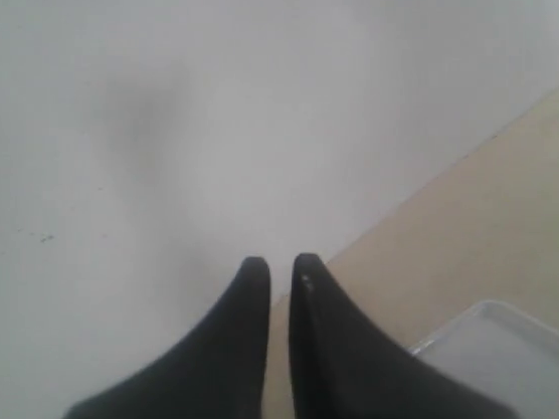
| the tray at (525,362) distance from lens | 61.8 cm |
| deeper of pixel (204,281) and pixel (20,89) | pixel (204,281) |
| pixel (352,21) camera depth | 82.7 cm |
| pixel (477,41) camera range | 98.7 cm |
